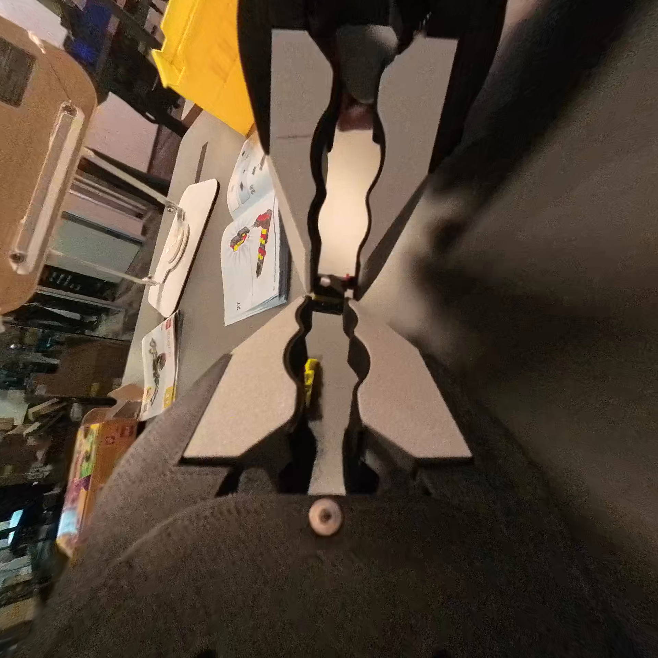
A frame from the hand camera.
If I'm looking through this camera, how far away is the surface at column 291, row 165?
(1) 11.9 cm (2) 77.1 cm (3) 22.1 cm (4) 41.3 cm
-> (1)
If I'm looking through this camera, how far away is the surface at column 195, row 69?
(1) 20.0 cm (2) 30.9 cm (3) 12.9 cm (4) 8.4 cm
-> (2)
If I'm looking through this camera, how far away is the surface at column 347, row 638?
(1) 3.8 cm (2) 1.8 cm
-> (1)
